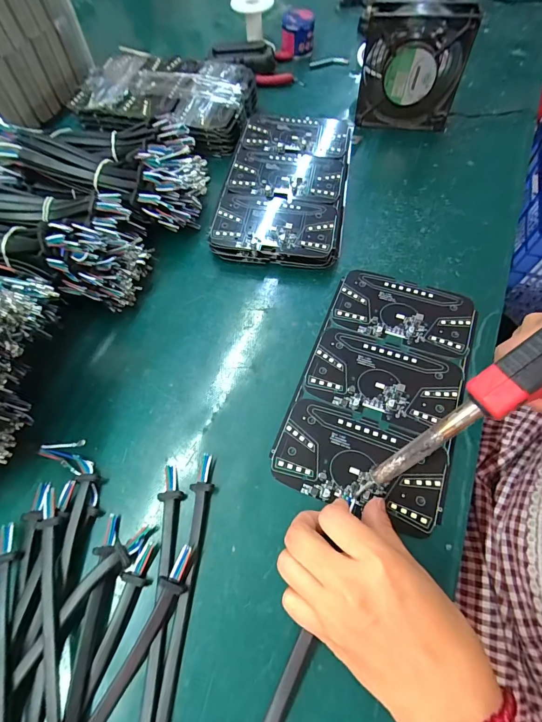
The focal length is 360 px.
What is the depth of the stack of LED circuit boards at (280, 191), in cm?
43.0
